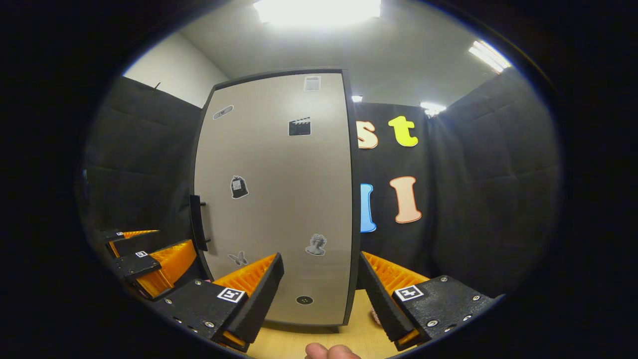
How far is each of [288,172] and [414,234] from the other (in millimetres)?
724

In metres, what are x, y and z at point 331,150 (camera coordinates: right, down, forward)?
(0.021, -0.068, 0.282)

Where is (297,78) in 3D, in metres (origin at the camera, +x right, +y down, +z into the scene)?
(-0.053, -0.287, 0.300)

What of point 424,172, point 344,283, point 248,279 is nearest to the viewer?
point 248,279

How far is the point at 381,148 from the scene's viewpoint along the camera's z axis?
2.777 ft

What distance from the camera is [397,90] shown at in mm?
1394

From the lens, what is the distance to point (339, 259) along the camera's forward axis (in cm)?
27.1

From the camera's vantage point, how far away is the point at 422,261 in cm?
56.4

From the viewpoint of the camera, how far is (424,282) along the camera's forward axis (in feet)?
0.21

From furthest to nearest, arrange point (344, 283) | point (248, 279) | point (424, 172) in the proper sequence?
1. point (424, 172)
2. point (344, 283)
3. point (248, 279)

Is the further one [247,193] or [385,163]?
[385,163]

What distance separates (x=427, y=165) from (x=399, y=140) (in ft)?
0.85

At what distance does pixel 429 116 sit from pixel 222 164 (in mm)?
997

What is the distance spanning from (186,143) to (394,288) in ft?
4.12

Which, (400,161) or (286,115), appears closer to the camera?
(286,115)

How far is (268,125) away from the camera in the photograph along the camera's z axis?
298mm

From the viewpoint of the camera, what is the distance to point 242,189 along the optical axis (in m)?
0.29

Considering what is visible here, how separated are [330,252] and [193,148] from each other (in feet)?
1.41

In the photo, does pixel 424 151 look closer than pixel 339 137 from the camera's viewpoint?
No

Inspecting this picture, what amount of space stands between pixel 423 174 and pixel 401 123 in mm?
420

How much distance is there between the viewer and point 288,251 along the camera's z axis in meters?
0.28

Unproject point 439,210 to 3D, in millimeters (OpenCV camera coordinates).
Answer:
(534, 136, 555)

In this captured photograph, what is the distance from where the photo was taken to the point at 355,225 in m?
0.27
